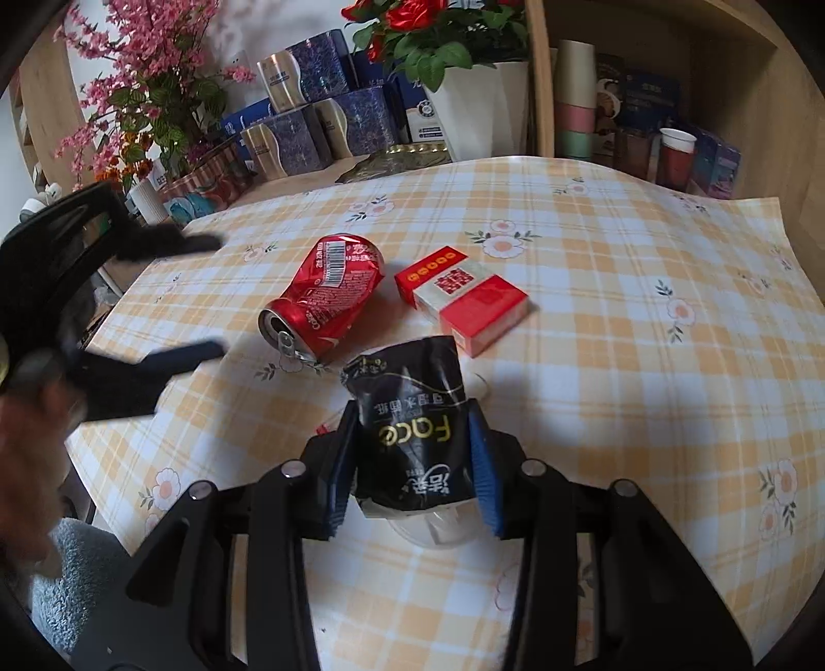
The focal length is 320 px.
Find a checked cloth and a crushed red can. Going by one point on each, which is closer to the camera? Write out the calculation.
Checked cloth: at (619, 362), depth ≈ 18.2 cm
Crushed red can: at (325, 300), depth ≈ 20.7 cm
Compare the depths: 18.2 < 20.7
Answer: checked cloth
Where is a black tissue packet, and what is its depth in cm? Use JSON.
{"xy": [410, 413], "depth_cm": 10.6}
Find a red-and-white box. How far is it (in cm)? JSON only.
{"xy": [464, 300], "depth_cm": 21.3}
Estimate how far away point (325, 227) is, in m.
0.376
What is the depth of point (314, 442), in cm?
9.2
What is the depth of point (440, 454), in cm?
10.1
